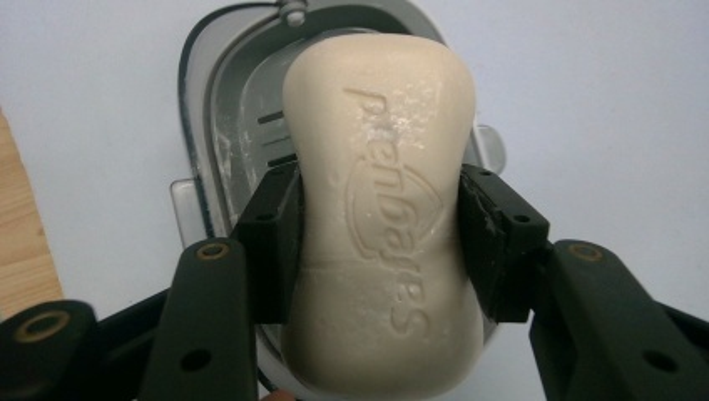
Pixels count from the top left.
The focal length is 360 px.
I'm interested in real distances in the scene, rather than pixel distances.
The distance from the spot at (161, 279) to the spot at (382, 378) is 4.5 in.
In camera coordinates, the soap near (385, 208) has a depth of 2.9 in.
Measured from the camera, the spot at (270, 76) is 5.0 in away.
